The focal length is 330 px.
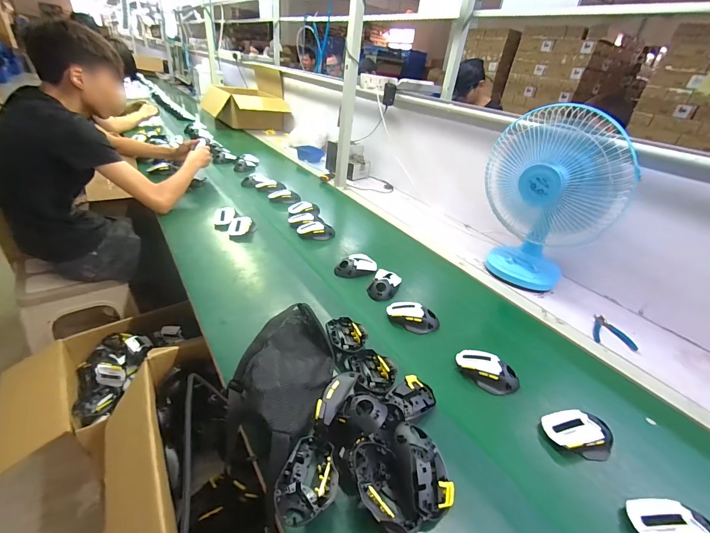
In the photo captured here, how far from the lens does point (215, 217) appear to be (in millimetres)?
1027

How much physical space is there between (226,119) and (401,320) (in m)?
1.886

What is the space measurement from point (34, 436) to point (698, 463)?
4.346 feet

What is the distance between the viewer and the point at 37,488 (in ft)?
3.202

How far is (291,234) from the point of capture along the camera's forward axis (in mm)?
1026

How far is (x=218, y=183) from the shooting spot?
1.321 meters

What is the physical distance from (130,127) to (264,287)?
5.264ft

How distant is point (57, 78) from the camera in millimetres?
940

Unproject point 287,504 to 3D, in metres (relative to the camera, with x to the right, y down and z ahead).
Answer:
(-0.086, 0.304, 0.426)

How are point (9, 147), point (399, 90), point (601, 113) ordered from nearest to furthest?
point (601, 113)
point (9, 147)
point (399, 90)

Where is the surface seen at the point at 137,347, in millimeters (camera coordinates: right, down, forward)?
(-629, 236, 966)

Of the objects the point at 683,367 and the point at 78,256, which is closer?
the point at 683,367

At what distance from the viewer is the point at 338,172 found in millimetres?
1383

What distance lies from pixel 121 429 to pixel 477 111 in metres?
1.306

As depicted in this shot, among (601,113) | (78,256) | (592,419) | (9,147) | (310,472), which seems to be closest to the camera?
(310,472)

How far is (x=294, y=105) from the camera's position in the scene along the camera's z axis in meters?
2.058

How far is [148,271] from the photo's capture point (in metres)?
1.411

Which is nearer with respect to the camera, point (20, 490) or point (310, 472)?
point (310, 472)

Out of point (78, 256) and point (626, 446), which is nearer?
point (626, 446)

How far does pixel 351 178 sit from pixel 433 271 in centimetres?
62.0

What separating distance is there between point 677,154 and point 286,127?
1.977 meters

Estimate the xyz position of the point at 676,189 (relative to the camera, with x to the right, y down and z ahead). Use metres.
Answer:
(0.725, -0.173, 0.752)

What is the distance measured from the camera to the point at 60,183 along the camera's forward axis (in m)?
0.992
